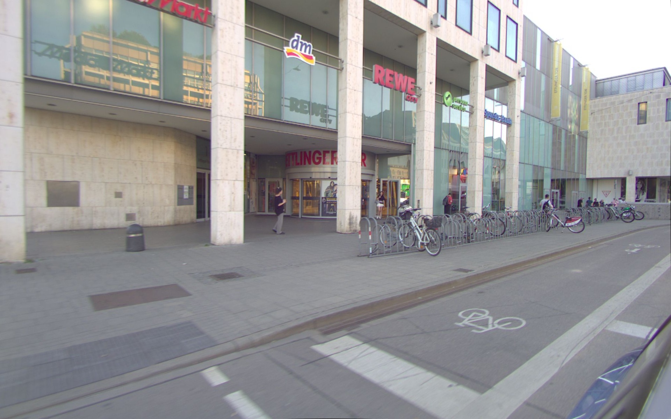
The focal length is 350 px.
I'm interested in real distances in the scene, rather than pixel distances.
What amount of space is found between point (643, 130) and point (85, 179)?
54215 millimetres

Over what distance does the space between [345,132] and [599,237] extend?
9.70 metres

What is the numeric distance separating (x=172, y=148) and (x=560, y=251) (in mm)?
14859

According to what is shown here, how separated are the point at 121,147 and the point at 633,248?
713 inches

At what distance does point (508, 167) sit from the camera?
77.1ft

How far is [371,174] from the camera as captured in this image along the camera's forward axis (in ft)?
74.4

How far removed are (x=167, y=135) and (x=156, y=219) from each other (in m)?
3.51

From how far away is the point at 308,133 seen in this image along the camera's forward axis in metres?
16.8

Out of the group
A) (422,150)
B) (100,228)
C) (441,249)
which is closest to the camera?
(441,249)

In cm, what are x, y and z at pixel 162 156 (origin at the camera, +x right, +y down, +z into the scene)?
(-725, -201, 1493)

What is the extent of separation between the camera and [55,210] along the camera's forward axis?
12450 millimetres

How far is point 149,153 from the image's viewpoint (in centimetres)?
1456

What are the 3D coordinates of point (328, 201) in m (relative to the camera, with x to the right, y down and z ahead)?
(-0.14, -0.24, 21.25)

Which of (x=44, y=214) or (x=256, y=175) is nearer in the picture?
(x=44, y=214)

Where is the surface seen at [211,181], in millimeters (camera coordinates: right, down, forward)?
(-3596, -702, 10451)

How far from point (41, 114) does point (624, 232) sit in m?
22.9

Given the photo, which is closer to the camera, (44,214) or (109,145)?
(44,214)

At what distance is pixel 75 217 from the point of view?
42.2 feet

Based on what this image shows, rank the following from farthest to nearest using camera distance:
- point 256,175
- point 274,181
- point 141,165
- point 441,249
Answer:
point 274,181 > point 256,175 > point 141,165 > point 441,249

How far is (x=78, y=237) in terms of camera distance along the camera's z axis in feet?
35.7

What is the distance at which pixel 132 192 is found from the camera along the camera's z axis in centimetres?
1418

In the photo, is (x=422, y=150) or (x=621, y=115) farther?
(x=621, y=115)

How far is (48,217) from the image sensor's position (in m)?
12.3
